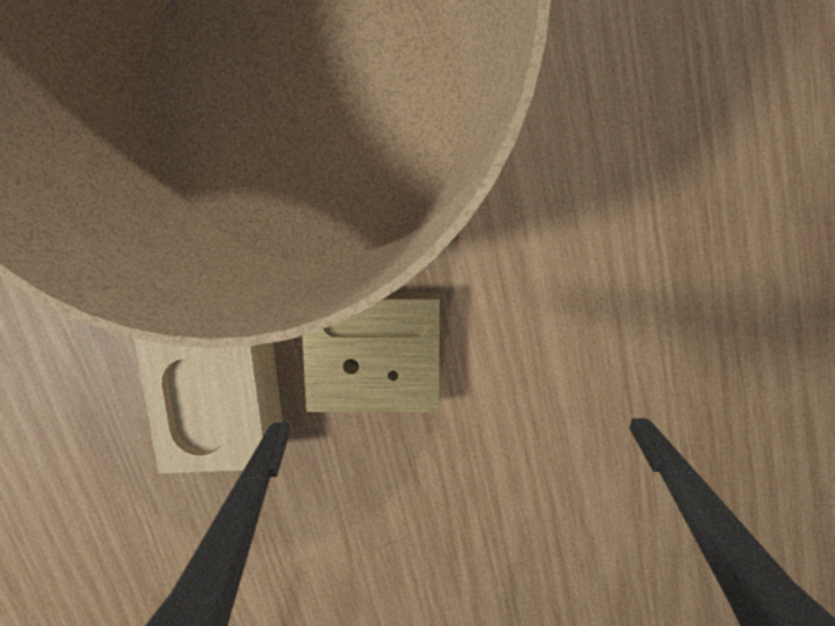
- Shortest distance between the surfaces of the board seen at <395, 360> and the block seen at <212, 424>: 1.8 cm
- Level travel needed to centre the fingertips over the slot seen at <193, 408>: 11.9 cm
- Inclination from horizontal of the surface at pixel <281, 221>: 0 degrees
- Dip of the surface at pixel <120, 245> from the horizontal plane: 86 degrees
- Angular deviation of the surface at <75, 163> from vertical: 4 degrees
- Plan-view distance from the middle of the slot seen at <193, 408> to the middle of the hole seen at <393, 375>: 9.1 cm
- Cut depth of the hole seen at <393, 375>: 1.0 cm
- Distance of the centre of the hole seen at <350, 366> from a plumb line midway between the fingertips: 4.7 cm
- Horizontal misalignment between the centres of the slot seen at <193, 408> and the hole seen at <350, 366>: 7.2 cm
